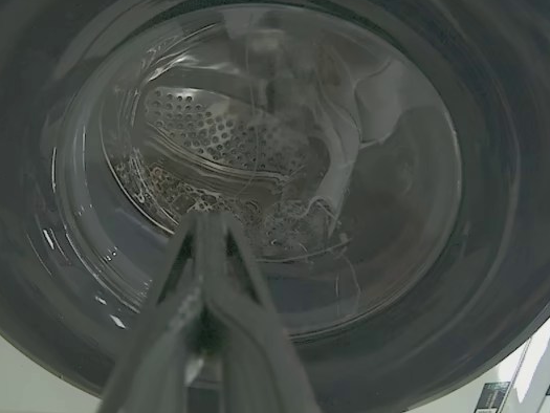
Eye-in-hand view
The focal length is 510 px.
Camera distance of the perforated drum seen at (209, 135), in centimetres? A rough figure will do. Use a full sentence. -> In this image, the depth of the perforated drum seen at (209, 135) is roughly 40 centimetres.
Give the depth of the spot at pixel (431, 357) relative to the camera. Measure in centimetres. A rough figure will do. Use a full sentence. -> The camera is separated from the spot at pixel (431, 357) by 45 centimetres.
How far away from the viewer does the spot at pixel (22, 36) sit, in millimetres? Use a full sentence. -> The spot at pixel (22, 36) lies at roughly 296 millimetres from the camera.
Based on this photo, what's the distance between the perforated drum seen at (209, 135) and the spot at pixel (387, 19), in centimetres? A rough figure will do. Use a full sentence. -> Taking depth into account, the perforated drum seen at (209, 135) and the spot at pixel (387, 19) are 15 centimetres apart.
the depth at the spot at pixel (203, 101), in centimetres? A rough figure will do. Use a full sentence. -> The camera is separated from the spot at pixel (203, 101) by 38 centimetres.
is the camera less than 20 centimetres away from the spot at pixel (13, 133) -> no
